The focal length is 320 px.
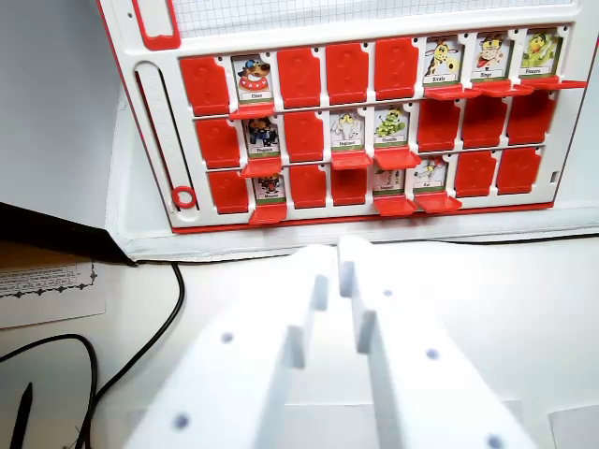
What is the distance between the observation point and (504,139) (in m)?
0.236

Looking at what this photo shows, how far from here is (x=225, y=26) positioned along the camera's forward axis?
0.204 metres

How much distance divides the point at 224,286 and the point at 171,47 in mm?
184

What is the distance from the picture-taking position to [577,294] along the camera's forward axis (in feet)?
0.852

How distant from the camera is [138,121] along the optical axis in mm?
232

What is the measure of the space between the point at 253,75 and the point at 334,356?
21.9cm

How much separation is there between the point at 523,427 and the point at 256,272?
22.9 centimetres

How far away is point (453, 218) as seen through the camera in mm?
269

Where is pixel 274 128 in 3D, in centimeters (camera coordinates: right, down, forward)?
(-1.9, -6.3, 24.1)

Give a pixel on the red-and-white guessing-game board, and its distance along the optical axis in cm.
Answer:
(150, 122), 23.3 cm

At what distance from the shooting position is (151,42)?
0.680ft

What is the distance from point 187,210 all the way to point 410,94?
0.191 meters

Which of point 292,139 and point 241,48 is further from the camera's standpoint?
point 292,139

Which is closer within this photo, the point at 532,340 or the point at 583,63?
the point at 583,63

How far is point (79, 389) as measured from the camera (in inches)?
10.27

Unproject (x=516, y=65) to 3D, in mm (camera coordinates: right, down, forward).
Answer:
(141, -96, 213)

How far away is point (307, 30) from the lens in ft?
0.672

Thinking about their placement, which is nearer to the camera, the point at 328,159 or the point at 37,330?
the point at 328,159
